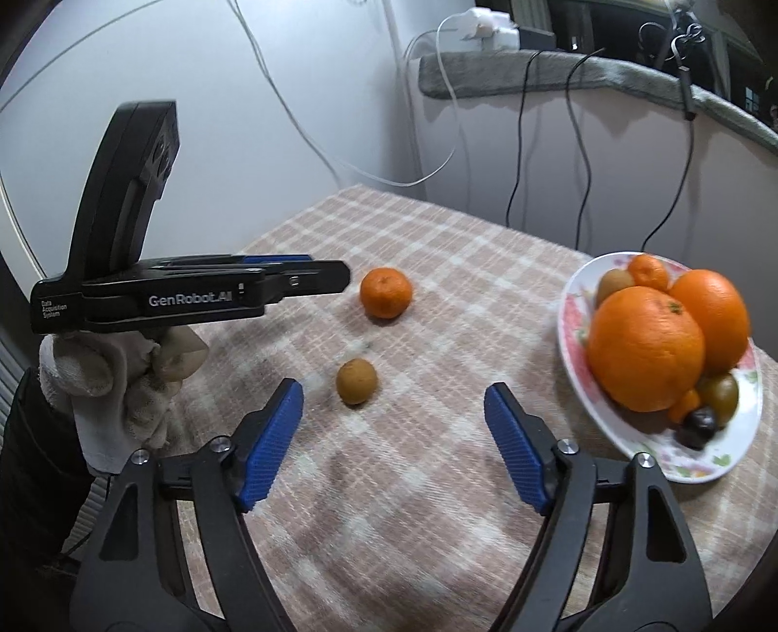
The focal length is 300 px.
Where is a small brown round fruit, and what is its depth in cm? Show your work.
Position in the image: (358, 380)
Opposite edges: (347, 362), (366, 400)
Size in the image = sqrt((366 - 347)^2 + (400 - 362)^2) = 42 px
Physical size ≈ 2.6 cm
Distance from the camera = focal length * physical size / size in the image = 300 * 2.6 / 42 = 18.6 cm
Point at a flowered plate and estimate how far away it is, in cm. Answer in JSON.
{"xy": [633, 433], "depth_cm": 10.2}
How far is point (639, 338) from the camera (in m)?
0.099
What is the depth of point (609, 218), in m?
0.334
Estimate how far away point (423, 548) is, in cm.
10.7
